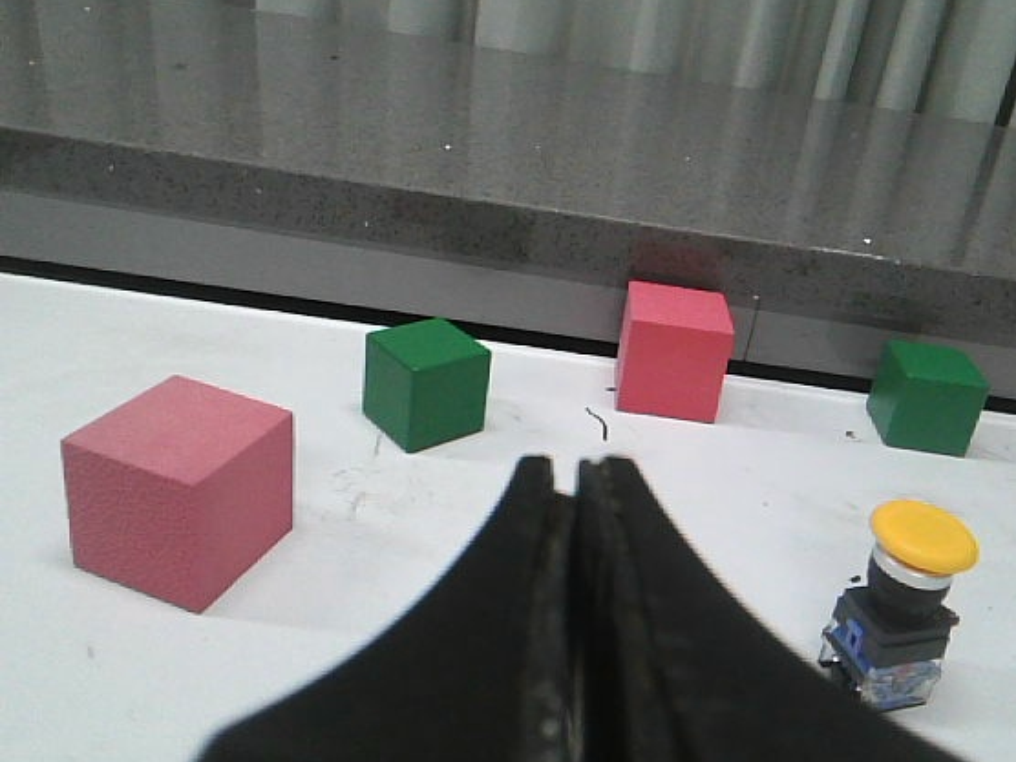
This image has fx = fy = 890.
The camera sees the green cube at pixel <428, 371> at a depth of 444 millimeters.
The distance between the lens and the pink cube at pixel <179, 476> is 322 millimeters.
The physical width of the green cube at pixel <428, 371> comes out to 65 millimeters.
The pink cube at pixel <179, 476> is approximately 92 millimeters in width.
